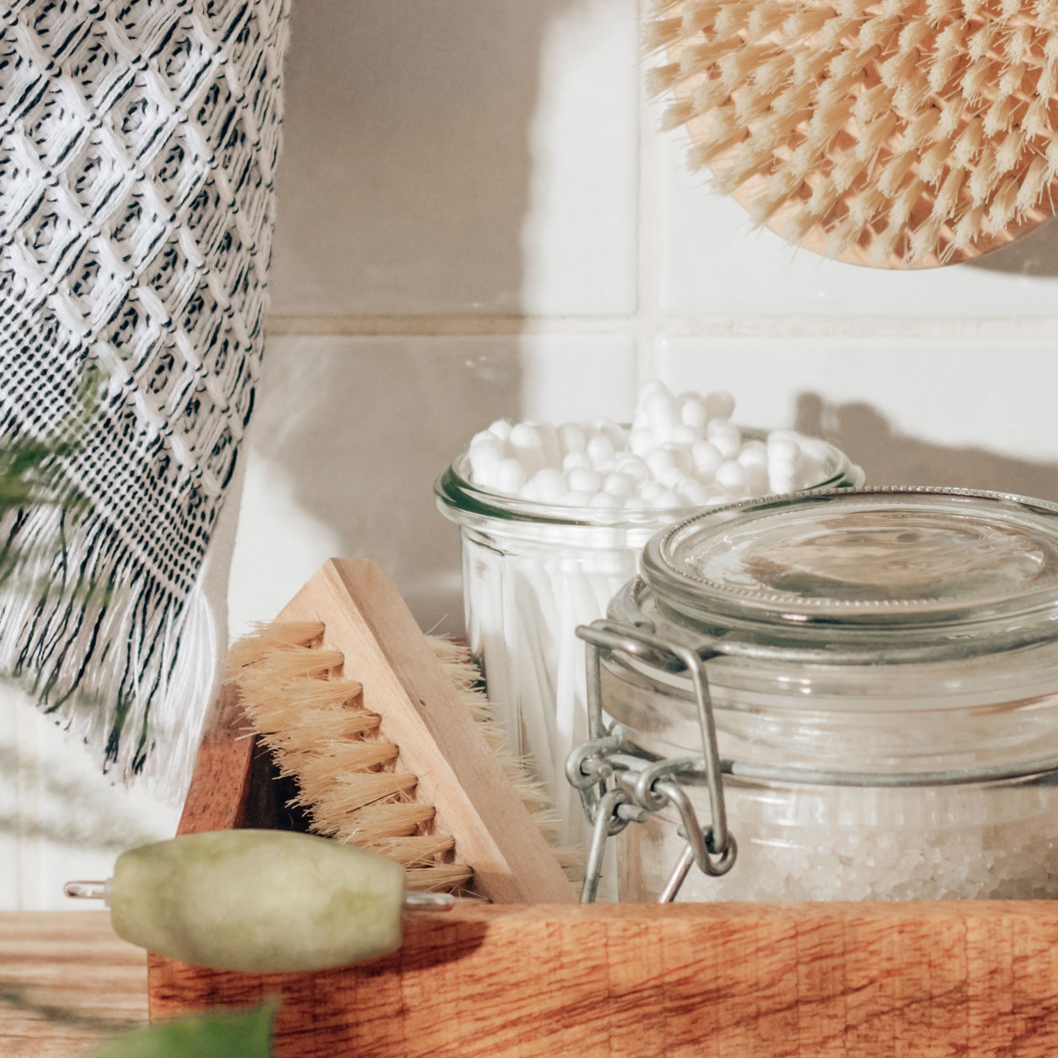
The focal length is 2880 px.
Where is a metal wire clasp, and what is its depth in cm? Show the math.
Position in the image: (648, 778)
Edge pixels: (620, 627), (673, 898)
Size in the image = √((673 - 620)² + (898 - 627)²) = 276 px
Actual size ≈ 4.9 cm
Distance = focal length × actual size / size in the image = 2880 × 4.9 / 276 = 51.1 cm
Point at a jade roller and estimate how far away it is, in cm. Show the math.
Position in the image: (257, 901)
Edge pixels: (63, 892), (448, 903)
Size in the image = √((448 - 63)² + (903 - 892)²) = 385 px
Actual size ≈ 6.4 cm
Distance = focal length × actual size / size in the image = 2880 × 6.4 / 385 = 47.9 cm
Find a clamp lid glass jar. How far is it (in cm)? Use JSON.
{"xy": [876, 698], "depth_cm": 49.8}
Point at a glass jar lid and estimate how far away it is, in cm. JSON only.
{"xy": [888, 567], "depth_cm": 51.7}
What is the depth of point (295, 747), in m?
0.531
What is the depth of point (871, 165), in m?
0.584
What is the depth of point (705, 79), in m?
0.586
